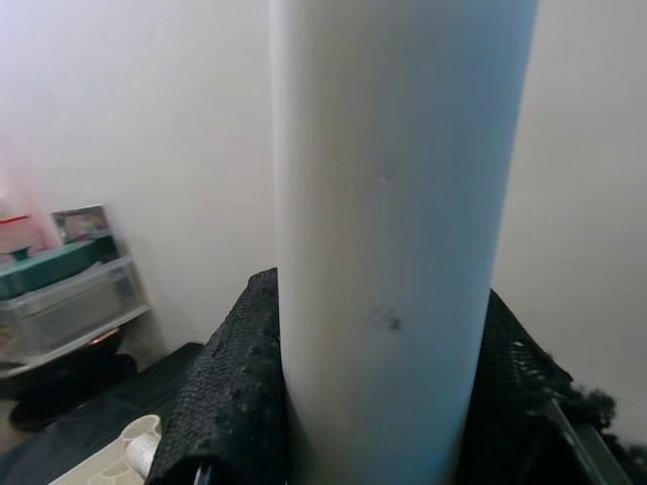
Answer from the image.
What is the distance between the camera and the leg located at [393, 253] (centimeters)?
5.5 cm
From the viewpoint of this shot, is the point at [174, 327] under 40 cm away?
No
Depth check: is the point at [131, 406] in front of the point at [445, 438] from the camera's point of view?
No
distance from the leg located at [393, 253] to the point at [131, 406] (centimeters)?
94.2 cm
From the camera, how far is the point at [373, 120] (centimeters)?
5.8 cm
For this image, is the point at [116, 236] less than 190 cm away from the camera?
Yes
depth from camera for the point at [411, 460]
In centimeters, please.
6.0 cm
